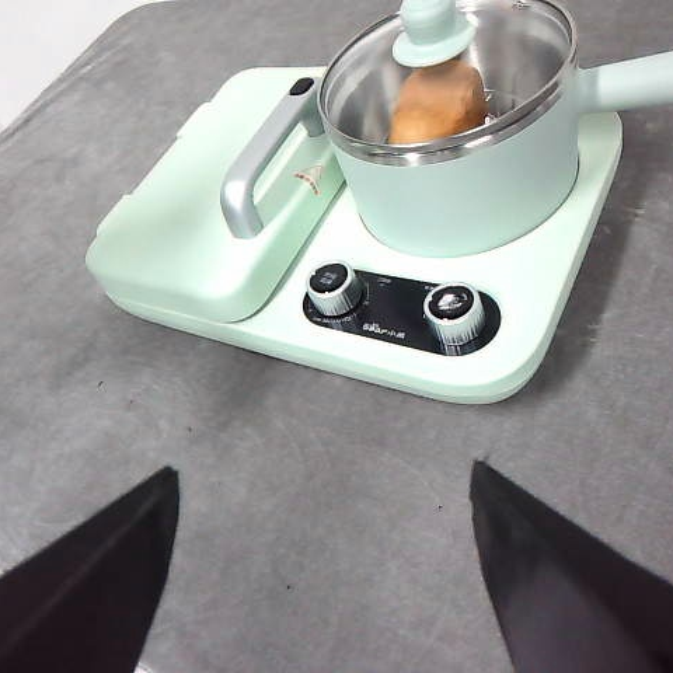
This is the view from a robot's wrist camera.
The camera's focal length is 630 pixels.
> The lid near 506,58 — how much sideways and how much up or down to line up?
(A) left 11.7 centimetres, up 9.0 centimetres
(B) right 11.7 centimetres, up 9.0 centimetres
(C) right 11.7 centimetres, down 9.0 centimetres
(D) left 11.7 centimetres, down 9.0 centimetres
(B)
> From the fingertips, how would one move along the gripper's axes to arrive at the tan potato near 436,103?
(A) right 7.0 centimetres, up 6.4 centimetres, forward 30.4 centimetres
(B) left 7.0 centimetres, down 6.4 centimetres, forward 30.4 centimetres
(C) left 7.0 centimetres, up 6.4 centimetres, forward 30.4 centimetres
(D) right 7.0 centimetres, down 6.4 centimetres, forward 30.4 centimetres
(A)
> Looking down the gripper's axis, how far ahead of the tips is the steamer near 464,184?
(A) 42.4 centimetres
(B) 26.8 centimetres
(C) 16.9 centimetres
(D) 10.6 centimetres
(B)
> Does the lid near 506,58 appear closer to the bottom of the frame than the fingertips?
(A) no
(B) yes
(A)
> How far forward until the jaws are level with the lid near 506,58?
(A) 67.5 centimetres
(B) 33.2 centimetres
(B)
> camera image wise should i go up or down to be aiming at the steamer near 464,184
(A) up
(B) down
(A)
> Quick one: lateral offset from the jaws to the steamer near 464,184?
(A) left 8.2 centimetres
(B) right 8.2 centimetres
(B)
